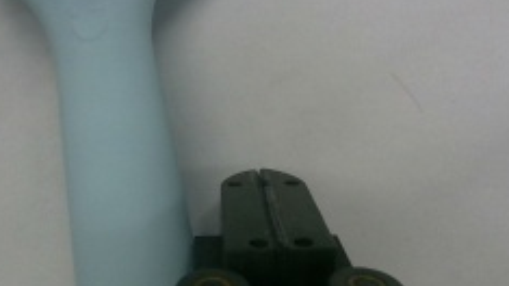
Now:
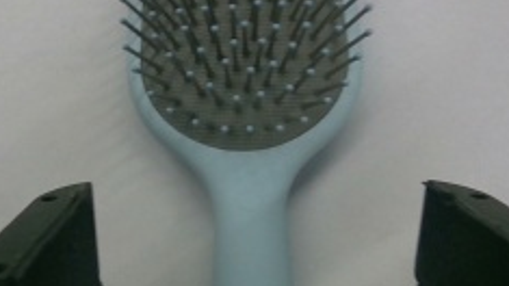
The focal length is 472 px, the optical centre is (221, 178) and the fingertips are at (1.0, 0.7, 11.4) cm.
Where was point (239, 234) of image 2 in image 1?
[83, 70]
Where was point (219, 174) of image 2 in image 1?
out of view
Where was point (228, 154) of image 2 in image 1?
out of view
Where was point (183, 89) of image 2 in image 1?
out of view
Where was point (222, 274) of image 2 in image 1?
[69, 127]
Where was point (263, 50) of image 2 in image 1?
out of view
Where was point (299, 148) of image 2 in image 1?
out of view
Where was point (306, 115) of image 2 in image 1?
out of view
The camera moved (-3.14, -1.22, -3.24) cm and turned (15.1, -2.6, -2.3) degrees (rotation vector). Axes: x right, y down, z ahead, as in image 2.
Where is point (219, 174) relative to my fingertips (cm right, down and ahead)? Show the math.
Same point in image 1: out of view, so can't triangulate
Depth by eye ≈ 13.2 cm
Right of the camera = (x - centre x) * depth / focal length = (219 - 221) * 13.2 / 472 = -0.1 cm
Down from the camera = (y - centre y) * depth / focal length = (174 - 178) * 13.2 / 472 = -0.1 cm
Offset = (right, down, depth) - fingertips = (-0.1, -0.1, 13.2) - (1.0, 0.7, 11.4) = (-1.1, -0.8, 1.8) cm
Between the fingers? no
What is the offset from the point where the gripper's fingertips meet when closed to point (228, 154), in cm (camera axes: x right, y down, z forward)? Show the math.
Same point in image 1: out of view, so can't triangulate
Depth by eye ≈ 13.2 cm
Right of the camera = (x - centre x) * depth / focal length = (228 - 221) * 13.2 / 472 = 0.2 cm
Down from the camera = (y - centre y) * depth / focal length = (154 - 178) * 13.2 / 472 = -0.7 cm
Offset = (right, down, depth) - fingertips = (0.2, -0.7, 13.2) - (1.0, 0.7, 11.4) = (-0.8, -1.4, 1.8) cm
Between the fingers? no
